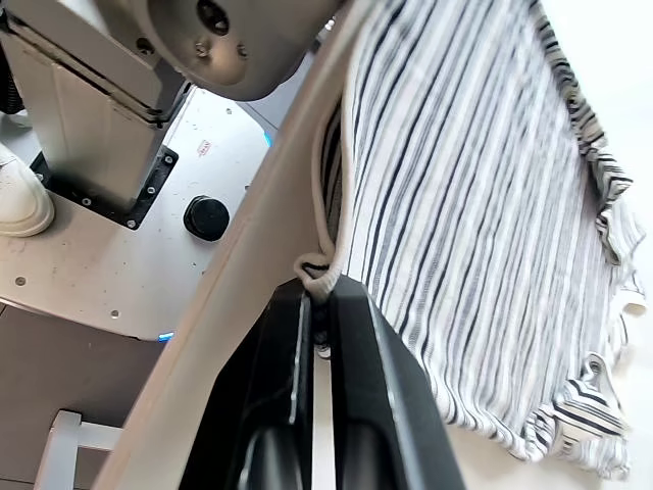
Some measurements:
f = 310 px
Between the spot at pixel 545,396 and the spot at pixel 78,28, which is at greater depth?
The spot at pixel 545,396

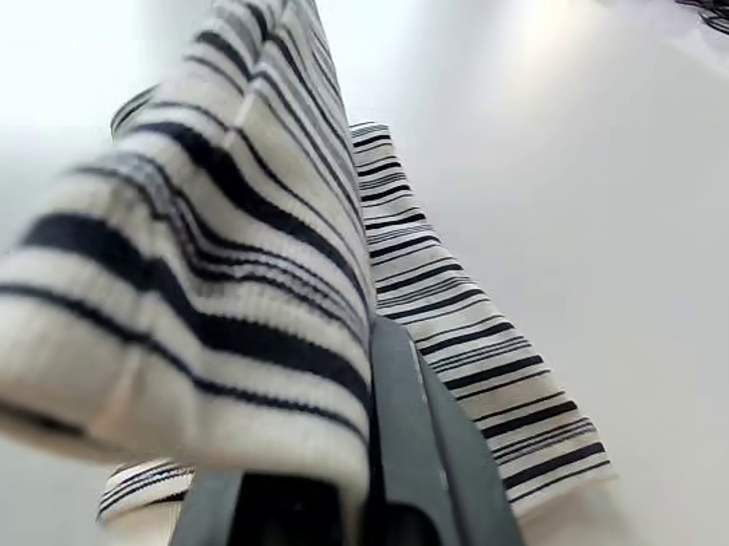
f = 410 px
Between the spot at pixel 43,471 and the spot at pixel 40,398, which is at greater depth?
The spot at pixel 43,471

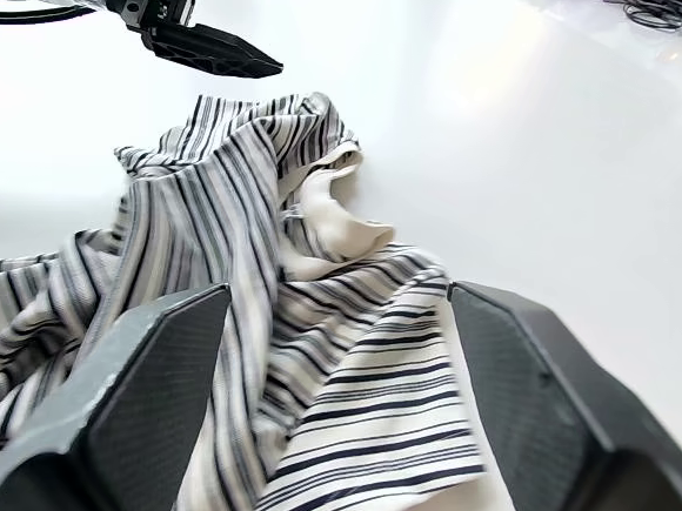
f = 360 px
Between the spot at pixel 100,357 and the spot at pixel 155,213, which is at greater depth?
The spot at pixel 155,213

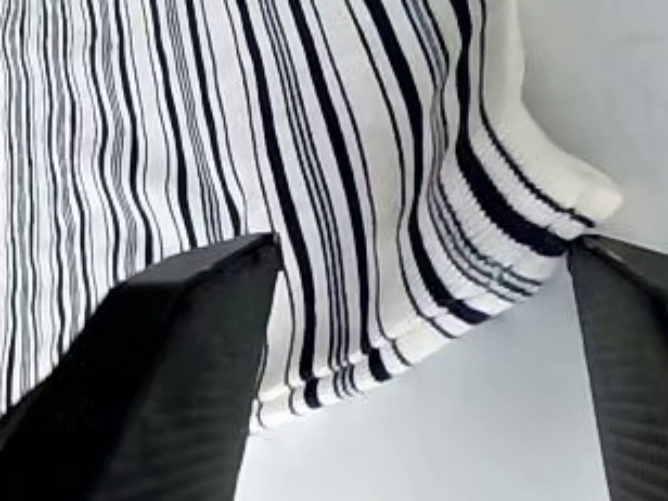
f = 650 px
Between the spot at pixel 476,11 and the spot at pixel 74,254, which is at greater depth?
The spot at pixel 74,254

